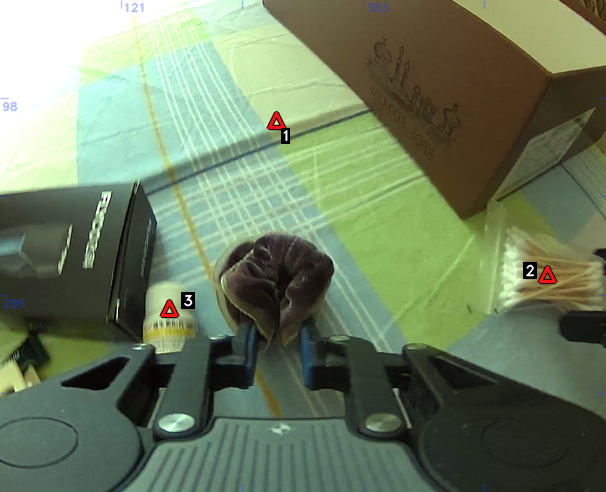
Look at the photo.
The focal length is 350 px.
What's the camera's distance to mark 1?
around 0.249 metres

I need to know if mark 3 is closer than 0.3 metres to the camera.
yes

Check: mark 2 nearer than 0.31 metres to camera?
yes

